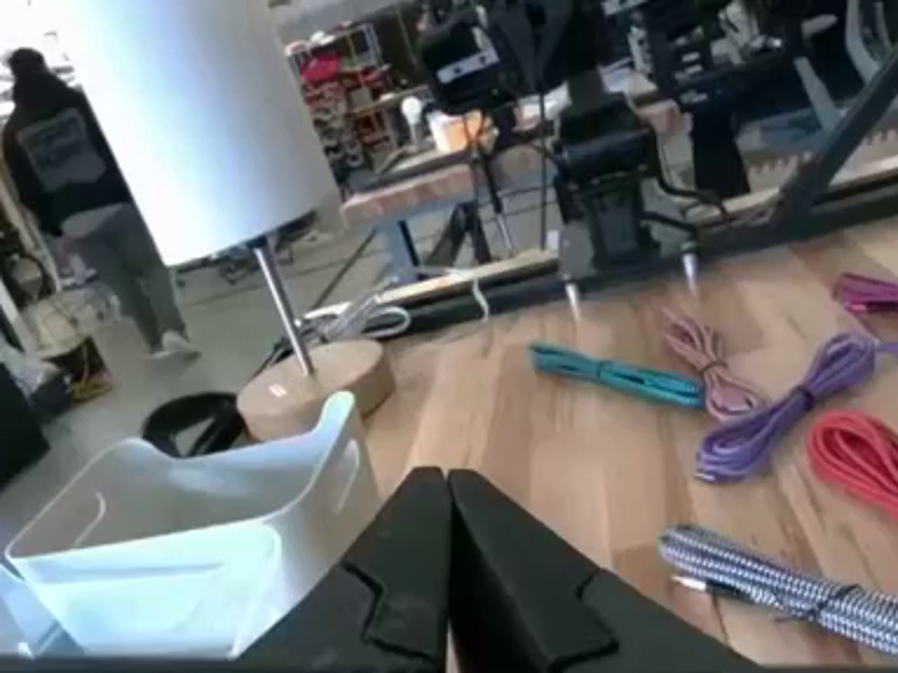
Q1. how far is the white plastic bin located at 174,552 in front of gripper along the direction its pointing
A rough figure will do.
A1. 9 in

Q2. What two moves in the plane normal to the approach direction would put the TCP in line with the white plastic bin located at 174,552? A rough figure will do.
A2. 4 in left, then 6 in down

